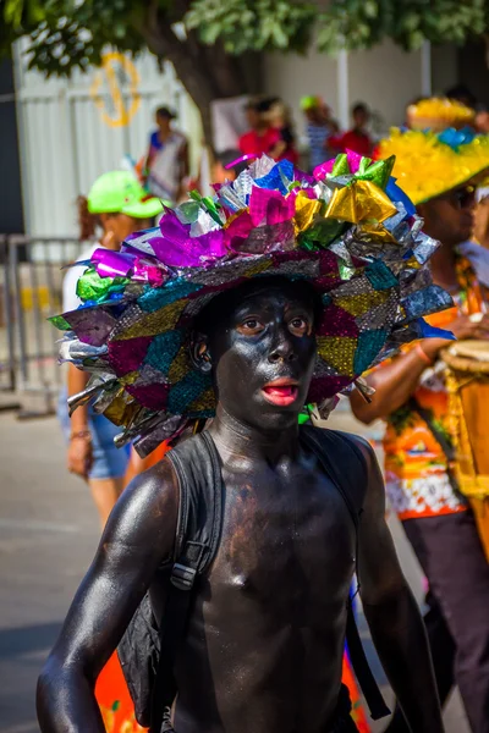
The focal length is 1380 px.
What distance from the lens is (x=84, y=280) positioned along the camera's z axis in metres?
2.59

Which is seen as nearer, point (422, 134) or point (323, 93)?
point (422, 134)

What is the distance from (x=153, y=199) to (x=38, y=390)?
5323 mm

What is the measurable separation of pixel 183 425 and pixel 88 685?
765 millimetres

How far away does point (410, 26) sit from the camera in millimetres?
9531

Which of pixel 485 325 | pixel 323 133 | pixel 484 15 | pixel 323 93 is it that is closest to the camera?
pixel 485 325

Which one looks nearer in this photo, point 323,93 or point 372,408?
point 372,408

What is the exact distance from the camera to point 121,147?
18094 millimetres

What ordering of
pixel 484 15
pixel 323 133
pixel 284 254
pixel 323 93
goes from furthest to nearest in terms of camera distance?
pixel 323 93
pixel 323 133
pixel 484 15
pixel 284 254

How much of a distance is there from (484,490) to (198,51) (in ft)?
26.1

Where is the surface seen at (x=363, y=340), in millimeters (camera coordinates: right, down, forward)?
(254, -56, 2938)

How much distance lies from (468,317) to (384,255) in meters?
1.65

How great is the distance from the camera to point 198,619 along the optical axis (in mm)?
2586

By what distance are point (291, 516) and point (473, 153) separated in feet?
7.26

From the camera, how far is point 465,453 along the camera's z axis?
4.19m

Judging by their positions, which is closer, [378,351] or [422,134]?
[378,351]

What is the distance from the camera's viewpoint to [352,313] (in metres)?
2.87

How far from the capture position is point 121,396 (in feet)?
9.50

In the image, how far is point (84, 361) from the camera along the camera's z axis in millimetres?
2754

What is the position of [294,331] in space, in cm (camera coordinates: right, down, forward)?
(10, -7, 266)

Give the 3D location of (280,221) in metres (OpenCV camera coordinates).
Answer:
(0.07, -0.26, 2.49)

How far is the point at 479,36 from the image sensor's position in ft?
34.9

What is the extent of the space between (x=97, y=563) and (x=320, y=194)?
0.80 metres
